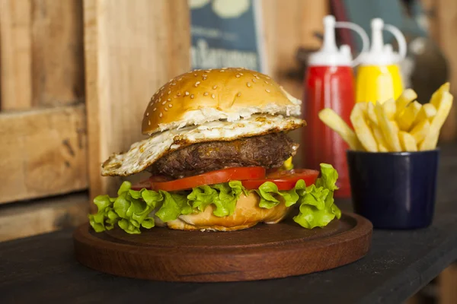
From where this photo was taken, how far away is the hamburger? 69.1 centimetres
From where this photo was taken, how far away is the sesame seed bun at (215, 99)? 69.7 centimetres
From where this photo was taken, how far away is the red ketchup bottle at (333, 96)? 91.0 centimetres
From where this photo was taken, how far away is the curly lettuce? 68.1 centimetres
From where this photo was taken, how far away is the beef patty at (227, 156)? 69.1 centimetres
Determine whether the red ketchup bottle at (333, 96) is narrower than 2 centimetres. Return a boolean. false
Estimate the actual length of the red ketchup bottle at (333, 96). 16.7 centimetres
